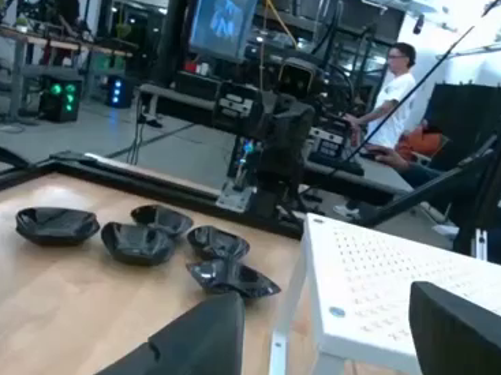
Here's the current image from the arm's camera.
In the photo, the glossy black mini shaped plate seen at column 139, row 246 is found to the left of the gripper.
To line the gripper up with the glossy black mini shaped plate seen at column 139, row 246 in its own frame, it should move 0.177 m to the left and 0.147 m down.
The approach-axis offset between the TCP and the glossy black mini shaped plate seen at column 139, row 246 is 0.377 m.
